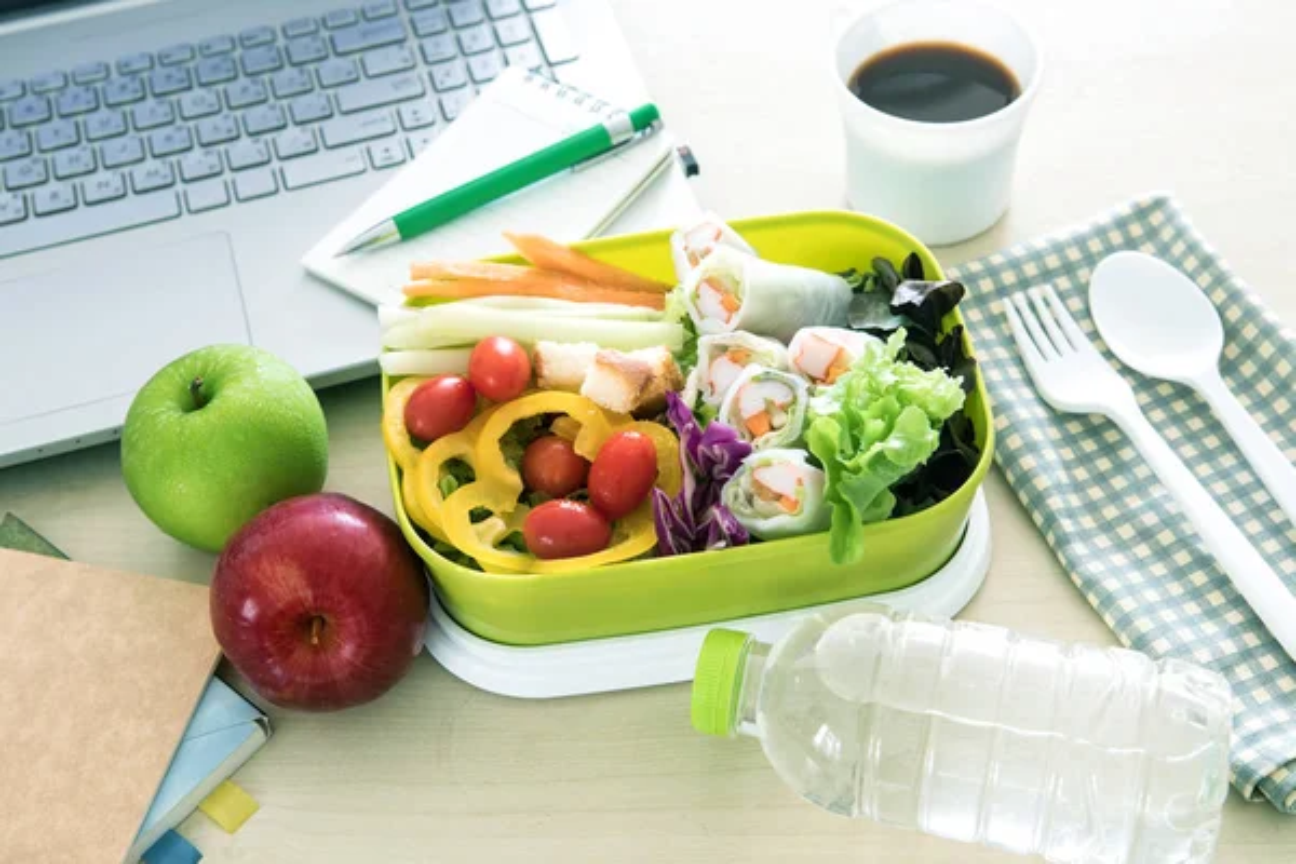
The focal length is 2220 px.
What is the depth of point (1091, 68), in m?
1.00
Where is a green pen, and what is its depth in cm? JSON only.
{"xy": [506, 178], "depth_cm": 92.1}
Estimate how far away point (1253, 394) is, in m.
0.86
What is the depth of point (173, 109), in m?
0.97
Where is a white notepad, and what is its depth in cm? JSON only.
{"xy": [484, 152], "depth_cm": 94.2}
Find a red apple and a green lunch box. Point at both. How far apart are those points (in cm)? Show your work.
Red apple: at (320, 603), depth ≈ 77.3 cm
Green lunch box: at (729, 567), depth ≈ 76.8 cm
Offset in the image plane ≈ 14.3 cm
Depth offset = 77.3 - 76.8 = 0.5 cm
Distance = sqrt(offset in the image plane^2 + depth offset^2) = sqrt(14.3^2 + 0.5^2) = 14.3 cm
